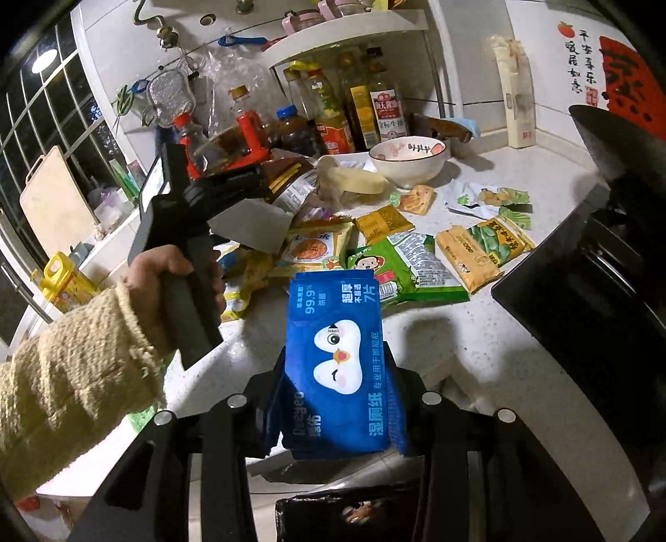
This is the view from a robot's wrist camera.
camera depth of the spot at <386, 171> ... 355 mm
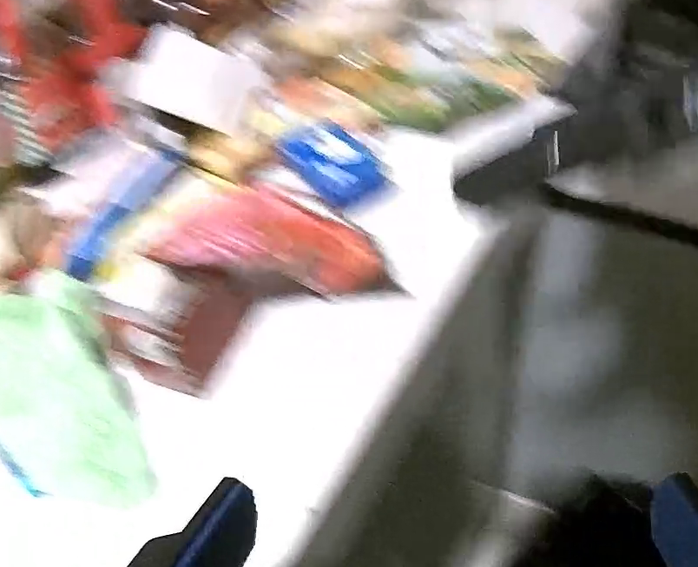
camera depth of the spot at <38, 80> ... 437 mm
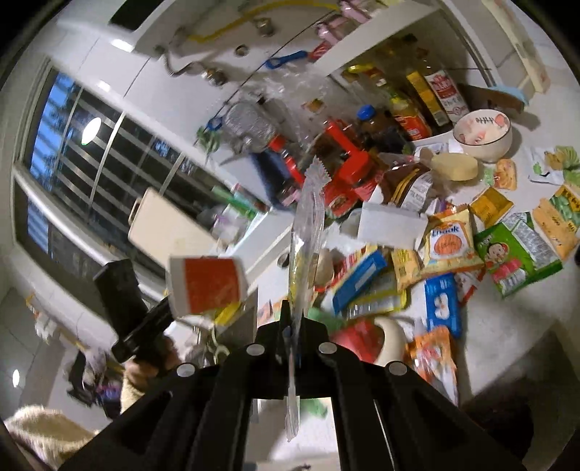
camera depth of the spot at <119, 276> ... 208 mm
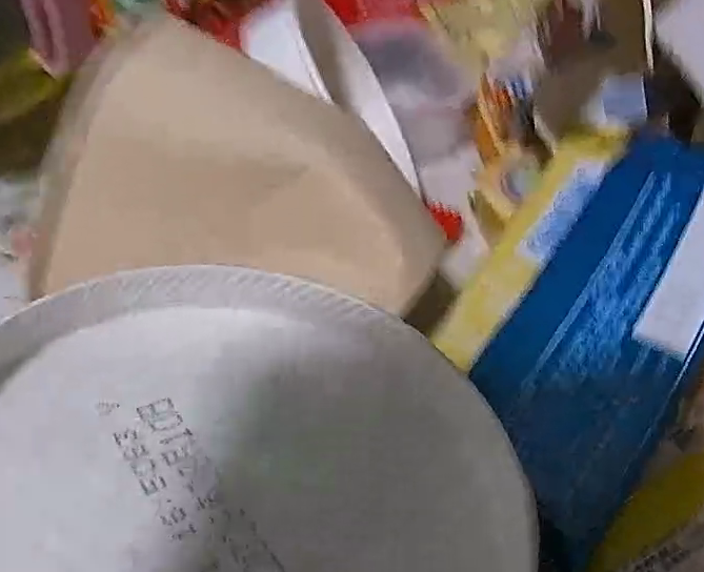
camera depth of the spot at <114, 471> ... 78 mm
